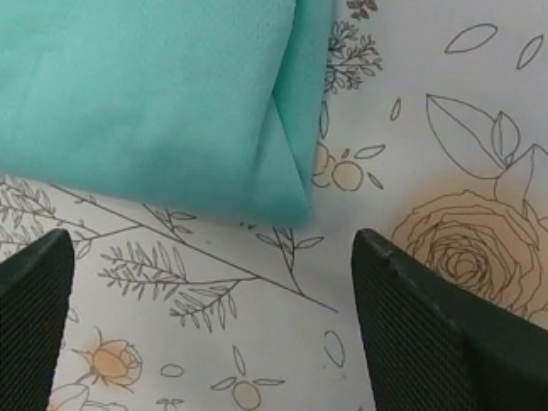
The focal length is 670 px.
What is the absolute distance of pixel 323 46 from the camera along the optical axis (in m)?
0.166

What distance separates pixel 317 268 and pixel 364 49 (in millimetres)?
61

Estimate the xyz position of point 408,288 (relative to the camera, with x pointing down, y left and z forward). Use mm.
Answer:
(13, -21, 110)

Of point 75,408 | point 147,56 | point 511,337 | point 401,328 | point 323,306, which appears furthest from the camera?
point 75,408

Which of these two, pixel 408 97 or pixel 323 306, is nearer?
pixel 408 97

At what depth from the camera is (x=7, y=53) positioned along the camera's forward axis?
0.172m

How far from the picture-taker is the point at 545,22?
155mm

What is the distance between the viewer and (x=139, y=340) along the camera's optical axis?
214mm

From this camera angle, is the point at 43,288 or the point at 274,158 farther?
the point at 274,158

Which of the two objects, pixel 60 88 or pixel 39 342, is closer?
pixel 39 342

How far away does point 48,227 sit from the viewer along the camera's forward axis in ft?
0.710

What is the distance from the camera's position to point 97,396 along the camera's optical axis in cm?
22.5

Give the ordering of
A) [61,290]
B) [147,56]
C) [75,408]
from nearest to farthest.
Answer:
[61,290] < [147,56] < [75,408]

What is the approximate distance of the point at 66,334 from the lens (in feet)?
0.734

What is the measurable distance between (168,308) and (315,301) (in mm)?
48

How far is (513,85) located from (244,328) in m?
0.100

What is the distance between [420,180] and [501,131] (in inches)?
0.90

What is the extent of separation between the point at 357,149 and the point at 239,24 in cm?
4.6

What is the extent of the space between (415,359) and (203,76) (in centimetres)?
8.8

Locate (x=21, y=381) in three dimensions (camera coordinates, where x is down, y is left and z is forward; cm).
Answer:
(2.9, 4.2, 10.9)

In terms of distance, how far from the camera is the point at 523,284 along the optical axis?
6.71 inches

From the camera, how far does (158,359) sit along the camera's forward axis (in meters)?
0.213

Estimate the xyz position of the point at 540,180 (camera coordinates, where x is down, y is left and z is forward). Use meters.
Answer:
(-0.006, -0.063, 0.163)
